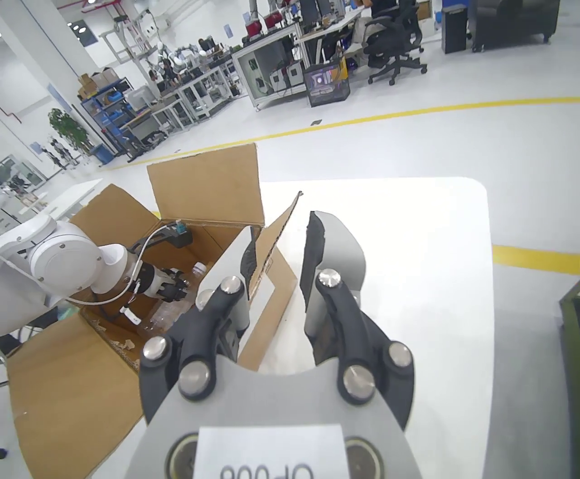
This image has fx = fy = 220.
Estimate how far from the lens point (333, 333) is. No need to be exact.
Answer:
The camera is 7 cm from point (333, 333).
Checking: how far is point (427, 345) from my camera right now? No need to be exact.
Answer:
Somewhere near 28 cm.
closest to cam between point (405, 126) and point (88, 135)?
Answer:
Closer: point (405, 126)
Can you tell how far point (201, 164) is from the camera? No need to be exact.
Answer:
37 cm from the camera.
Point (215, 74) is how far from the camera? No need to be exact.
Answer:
467 cm or so.
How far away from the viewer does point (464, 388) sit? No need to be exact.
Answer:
It's roughly 24 cm from the lens.
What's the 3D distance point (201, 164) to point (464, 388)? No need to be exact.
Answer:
About 49 cm.
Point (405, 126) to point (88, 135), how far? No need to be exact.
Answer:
Just about 650 cm.
